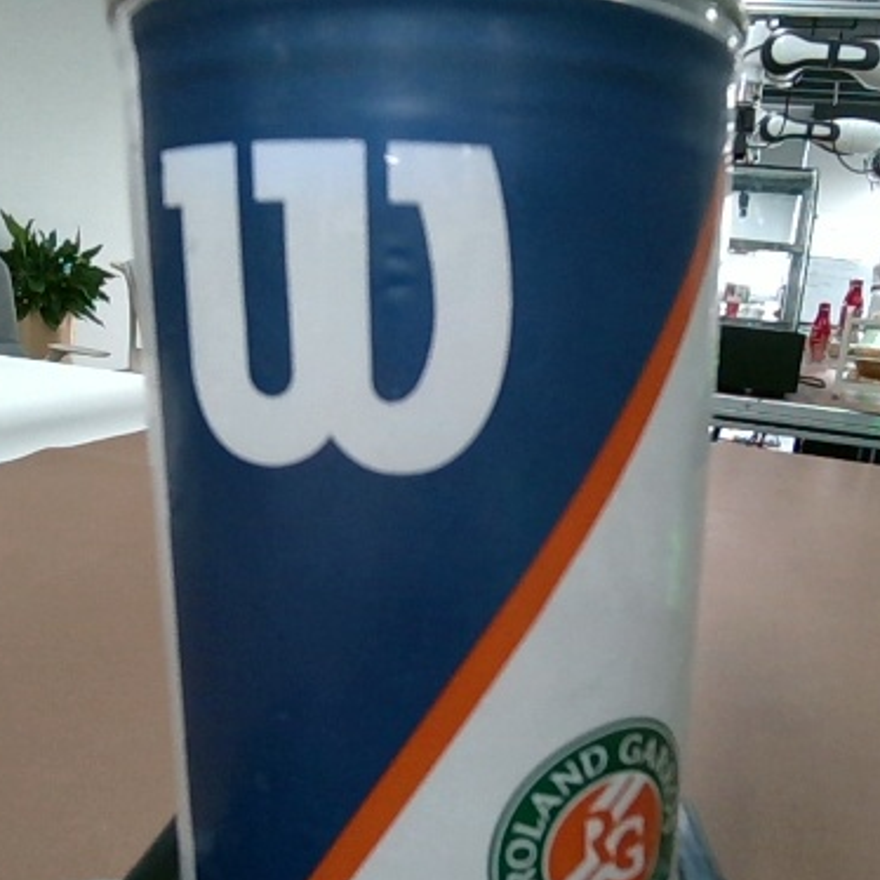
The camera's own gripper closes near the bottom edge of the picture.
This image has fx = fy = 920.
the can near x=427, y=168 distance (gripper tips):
5.1 in
